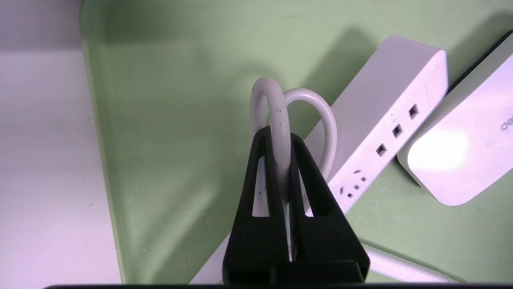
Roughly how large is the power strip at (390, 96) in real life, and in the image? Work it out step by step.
True span ≈ 8.0 cm
Opposite edges: (331, 167), (432, 47)
Span in pixels = √((432 − 331)² + (167 − 47)²) = 157 px
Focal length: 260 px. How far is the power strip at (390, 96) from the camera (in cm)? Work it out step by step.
Distance from the camera = focal length × true span / span in pixels = 260 × 8.0 / 157 = 13.2 cm
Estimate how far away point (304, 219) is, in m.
0.083
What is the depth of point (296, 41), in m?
0.174
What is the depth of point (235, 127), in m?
0.181
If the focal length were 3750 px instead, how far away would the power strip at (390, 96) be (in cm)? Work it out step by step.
Distance from the camera = focal length × true span / span in pixels = 3750 × 8.0 / 157 = 191.1 cm
